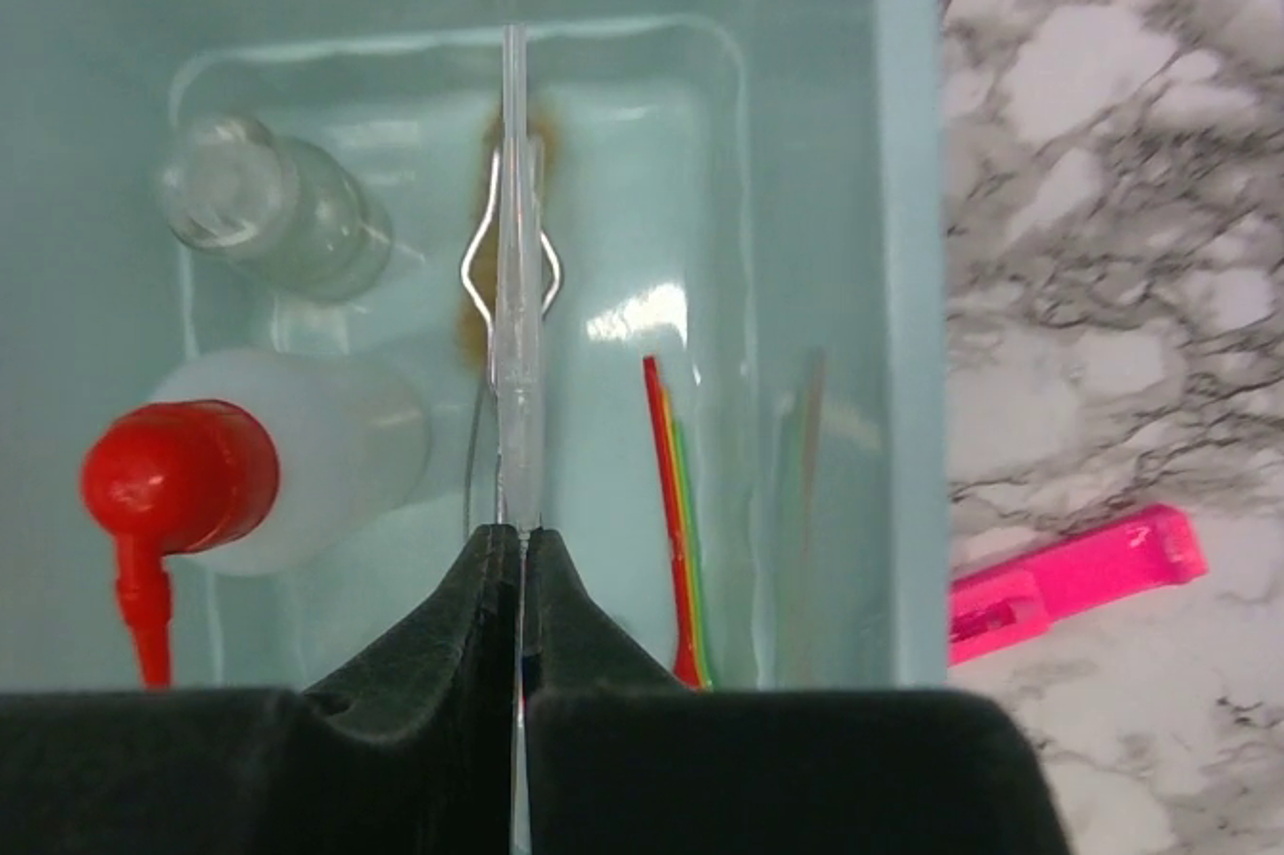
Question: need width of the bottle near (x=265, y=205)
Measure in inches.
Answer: 1.6 inches wide.

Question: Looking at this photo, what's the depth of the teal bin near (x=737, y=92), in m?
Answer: 0.256 meters.

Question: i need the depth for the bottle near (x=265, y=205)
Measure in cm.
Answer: Estimated at 21.8 centimeters.

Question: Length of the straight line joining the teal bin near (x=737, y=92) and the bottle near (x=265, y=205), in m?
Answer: Roughly 0.145 meters in a straight line.

